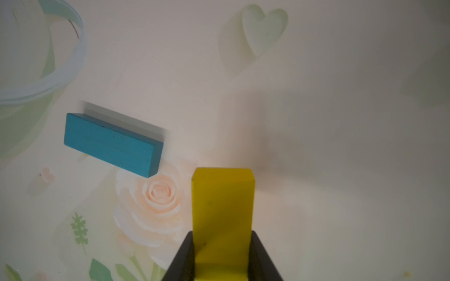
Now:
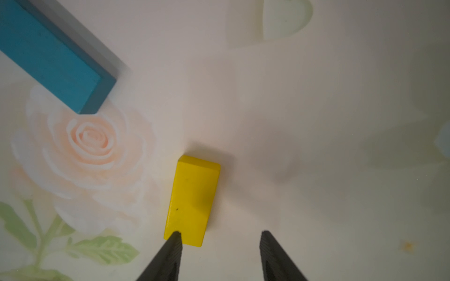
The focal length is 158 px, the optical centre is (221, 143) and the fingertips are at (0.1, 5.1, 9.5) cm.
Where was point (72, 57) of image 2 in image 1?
[134, 141]
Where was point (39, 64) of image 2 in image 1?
[118, 155]
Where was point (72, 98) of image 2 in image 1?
[141, 169]
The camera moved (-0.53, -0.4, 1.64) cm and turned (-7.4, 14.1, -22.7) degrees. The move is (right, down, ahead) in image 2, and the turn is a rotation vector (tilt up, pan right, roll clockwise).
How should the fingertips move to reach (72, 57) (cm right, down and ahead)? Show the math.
In image 1: (134, 141)
Lens distortion: small
With the camera's turn undone = (134, 141) rotated by (7.4, -14.1, 22.7) degrees = (86, 69)
Parallax in x = 86 - 72 = 14 px
Pixels from centre = 86 - 221 = -135 px
Depth = (focal length * move right - pixels from centre * move ahead) / parallax = (158 * (-0.53) - (-135) * 1.64) / 14 = (-83.74 - (-221.4)) / 14 = 137.66 / 14 = 9.8 cm
Right of the camera: about -9.3 cm
Down from the camera: about -5.0 cm
From the fingertips = (right, down, depth) - fingertips = (-9.3, -5.0, 9.8) - (0.1, 5.1, 9.5) = (-9.4, -10.1, 0.3) cm
Between the fingers? no
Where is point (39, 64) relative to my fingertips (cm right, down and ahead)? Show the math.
In image 1: (118, 155)
Lens distortion: small, but non-square pixels can throw off triangulation
Depth by eye: about 9.8 cm
Right of the camera: about -11.3 cm
Down from the camera: about -4.6 cm
From the fingertips = (right, down, depth) - fingertips = (-11.3, -4.6, 9.8) - (0.1, 5.1, 9.5) = (-11.4, -9.7, 0.3) cm
Between the fingers? no
